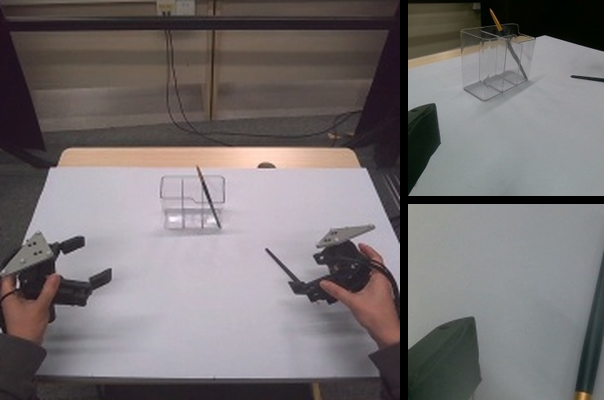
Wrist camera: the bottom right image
The flat-lying stick at <599, 312> has a depth from the camera of 5 inches.
From the lens, the surface at <588, 223> is about 6 inches away.
From the camera's viewpoint, the farther of the surface at <473, 231> and the surface at <555, 311> is the surface at <473, 231>.
The camera sees the surface at <545, 251> at a depth of 6 inches.
The surface at <439, 215> appears at a camera distance of 7 inches.
The flat-lying stick at <599, 312> lies at a distance from the surface at <545, 251> of about 2 inches.
Looking through the camera, the surface at <507, 273> is about 6 inches away.
